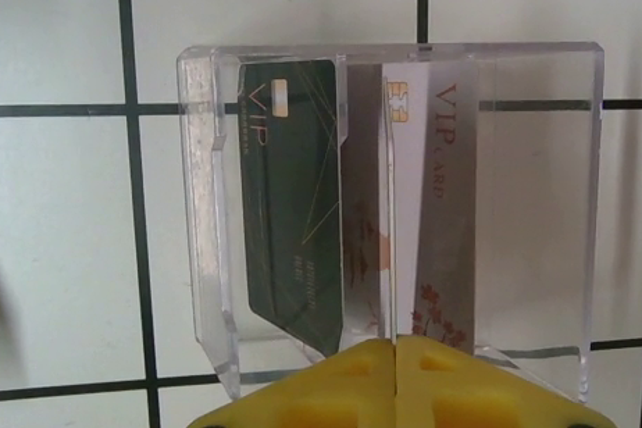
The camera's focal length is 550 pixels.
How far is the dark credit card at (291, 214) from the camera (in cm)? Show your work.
Physical size ≈ 8.4 cm
Endpoints: (285, 63), (296, 336)
Apparent size = √((296 - 285)² + (336 - 63)²) = 273 px
Distance = focal length × physical size / apparent size = 550 × 8.4 / 273 = 16.9 cm
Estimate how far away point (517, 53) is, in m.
0.202
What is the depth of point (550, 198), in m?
0.213
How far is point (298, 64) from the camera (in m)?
0.152
